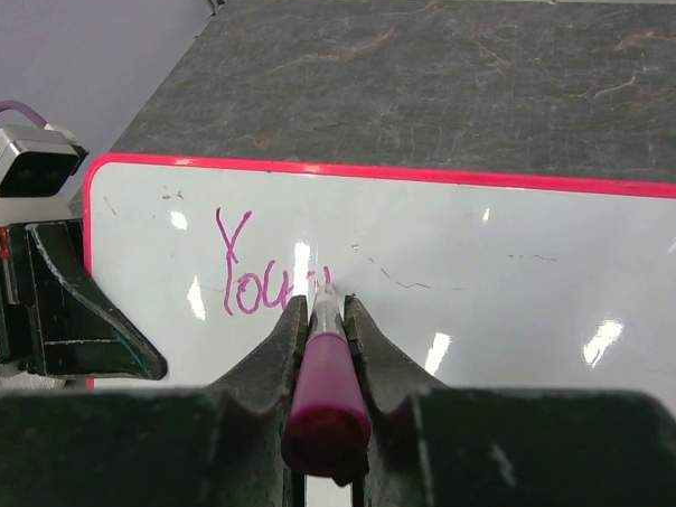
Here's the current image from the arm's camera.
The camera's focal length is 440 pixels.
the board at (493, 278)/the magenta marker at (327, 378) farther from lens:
board
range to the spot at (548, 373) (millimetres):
190
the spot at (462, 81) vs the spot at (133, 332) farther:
spot at (462, 81)
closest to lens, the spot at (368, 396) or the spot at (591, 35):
spot at (368, 396)
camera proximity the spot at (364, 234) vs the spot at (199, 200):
spot at (364, 234)
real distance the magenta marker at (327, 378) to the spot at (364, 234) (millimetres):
140
